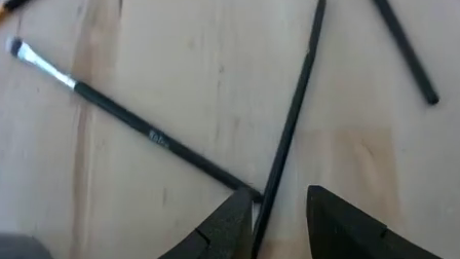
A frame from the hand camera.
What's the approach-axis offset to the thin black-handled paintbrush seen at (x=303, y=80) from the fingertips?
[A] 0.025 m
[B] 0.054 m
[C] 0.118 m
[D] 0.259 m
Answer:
[B]
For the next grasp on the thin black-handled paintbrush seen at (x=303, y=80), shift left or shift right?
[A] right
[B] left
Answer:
[A]
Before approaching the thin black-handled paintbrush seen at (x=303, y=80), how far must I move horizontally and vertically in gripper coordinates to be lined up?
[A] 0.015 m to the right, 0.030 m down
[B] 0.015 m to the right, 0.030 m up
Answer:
[B]
